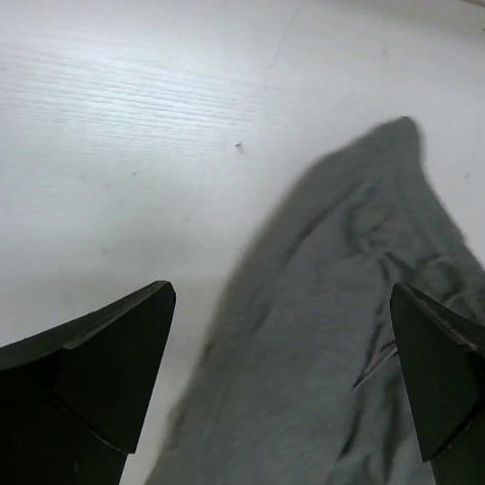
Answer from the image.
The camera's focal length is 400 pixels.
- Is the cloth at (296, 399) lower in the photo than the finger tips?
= yes
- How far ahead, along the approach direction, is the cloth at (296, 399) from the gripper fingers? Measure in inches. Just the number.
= 2.1
